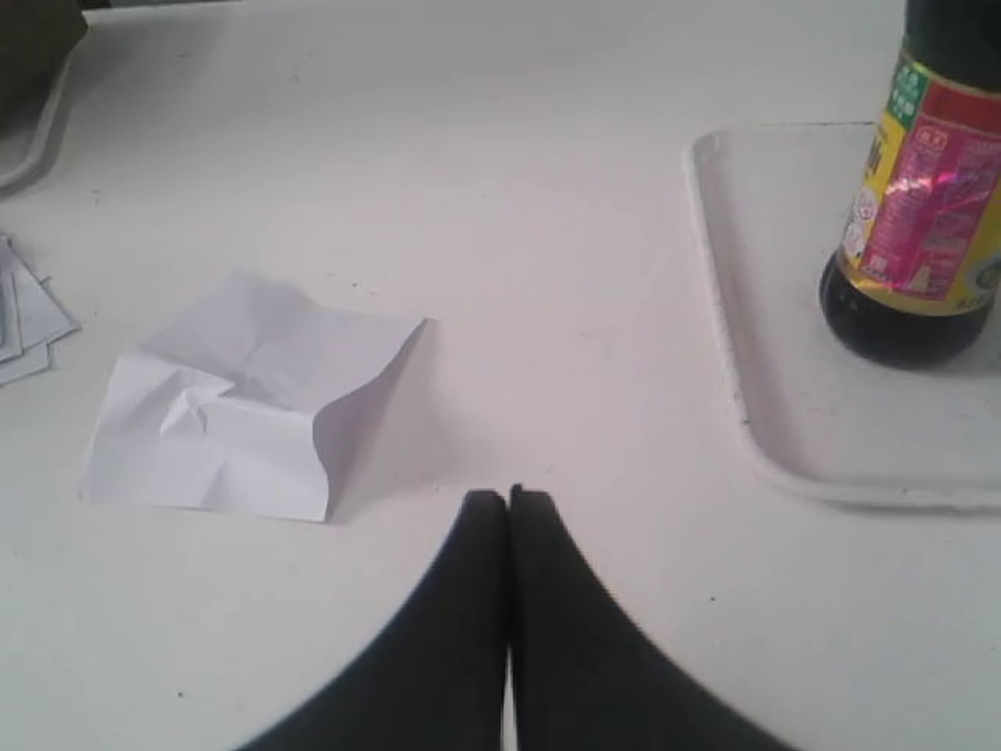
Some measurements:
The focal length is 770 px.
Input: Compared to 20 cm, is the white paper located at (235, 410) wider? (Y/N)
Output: N
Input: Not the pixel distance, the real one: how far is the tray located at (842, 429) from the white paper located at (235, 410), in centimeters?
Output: About 24.3 cm, straight-line.
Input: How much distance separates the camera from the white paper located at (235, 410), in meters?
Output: The white paper located at (235, 410) sits about 0.306 m away.
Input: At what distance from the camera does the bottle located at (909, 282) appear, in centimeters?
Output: Depth: 29.9 cm.
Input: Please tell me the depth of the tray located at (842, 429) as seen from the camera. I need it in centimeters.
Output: About 31.3 cm.
